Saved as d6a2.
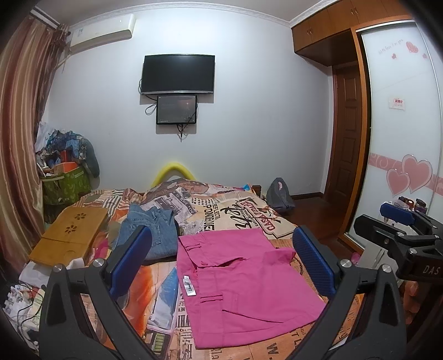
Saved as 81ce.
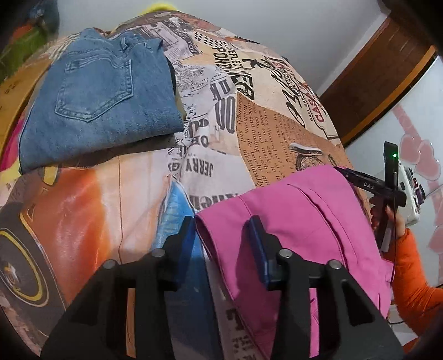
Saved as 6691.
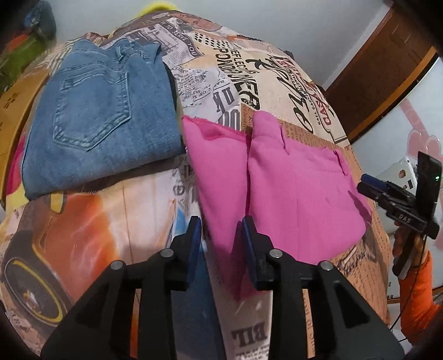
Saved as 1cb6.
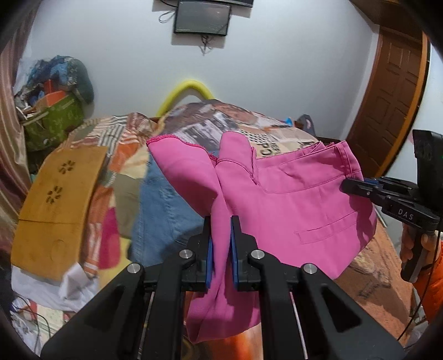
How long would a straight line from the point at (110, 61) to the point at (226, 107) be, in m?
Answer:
1.1 m
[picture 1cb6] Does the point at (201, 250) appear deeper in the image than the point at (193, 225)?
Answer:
nope
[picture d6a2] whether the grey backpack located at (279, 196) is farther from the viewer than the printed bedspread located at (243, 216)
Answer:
yep
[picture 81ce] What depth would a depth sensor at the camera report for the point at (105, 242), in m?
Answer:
0.1 m
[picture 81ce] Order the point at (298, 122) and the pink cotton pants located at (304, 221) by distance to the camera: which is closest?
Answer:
the pink cotton pants located at (304, 221)
